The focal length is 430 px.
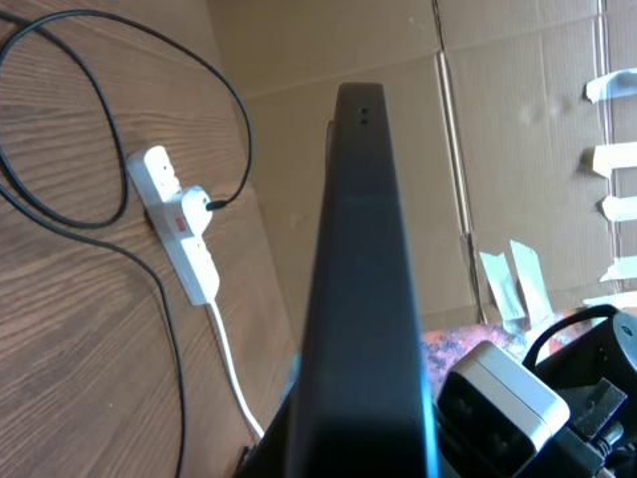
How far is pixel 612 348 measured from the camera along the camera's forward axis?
0.212 meters

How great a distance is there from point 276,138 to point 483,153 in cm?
44.0

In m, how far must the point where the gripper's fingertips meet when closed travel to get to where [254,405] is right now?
0.661

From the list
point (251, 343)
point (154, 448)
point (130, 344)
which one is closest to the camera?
point (154, 448)

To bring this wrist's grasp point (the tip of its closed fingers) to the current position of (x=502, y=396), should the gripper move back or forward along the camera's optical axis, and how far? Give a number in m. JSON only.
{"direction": "forward", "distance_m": 0.066}

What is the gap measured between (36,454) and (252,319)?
48.0cm

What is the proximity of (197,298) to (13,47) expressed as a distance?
1.062 feet

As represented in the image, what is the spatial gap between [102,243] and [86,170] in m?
0.071

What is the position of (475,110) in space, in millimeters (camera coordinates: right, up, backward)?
(324, 264, -876)

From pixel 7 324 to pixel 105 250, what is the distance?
0.128m

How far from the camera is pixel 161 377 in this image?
0.466 meters

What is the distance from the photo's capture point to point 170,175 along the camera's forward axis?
1.718 feet

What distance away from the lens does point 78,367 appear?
35.7 centimetres

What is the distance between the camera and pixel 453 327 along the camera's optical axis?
3.296ft

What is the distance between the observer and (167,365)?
19.07 inches

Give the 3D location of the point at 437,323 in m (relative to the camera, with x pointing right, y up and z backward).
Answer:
(0.280, -0.198, -1.006)

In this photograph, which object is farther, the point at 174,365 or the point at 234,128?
the point at 234,128

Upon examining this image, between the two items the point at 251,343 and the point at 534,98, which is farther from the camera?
the point at 534,98

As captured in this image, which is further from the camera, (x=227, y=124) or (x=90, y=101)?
(x=227, y=124)

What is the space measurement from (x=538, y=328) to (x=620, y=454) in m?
0.821

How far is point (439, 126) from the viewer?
0.891 metres

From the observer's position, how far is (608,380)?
206mm

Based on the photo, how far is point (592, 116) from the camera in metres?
0.854

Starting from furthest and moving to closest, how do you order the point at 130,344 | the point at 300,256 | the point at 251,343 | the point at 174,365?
the point at 300,256 → the point at 251,343 → the point at 174,365 → the point at 130,344

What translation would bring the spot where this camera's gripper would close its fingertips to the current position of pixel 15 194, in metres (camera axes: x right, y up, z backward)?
(-0.231, 0.067, -0.235)

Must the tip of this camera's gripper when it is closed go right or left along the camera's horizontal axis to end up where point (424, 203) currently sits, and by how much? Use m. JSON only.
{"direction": "right", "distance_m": 0.229}

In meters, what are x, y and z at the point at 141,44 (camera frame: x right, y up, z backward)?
(-0.233, 0.256, -0.573)
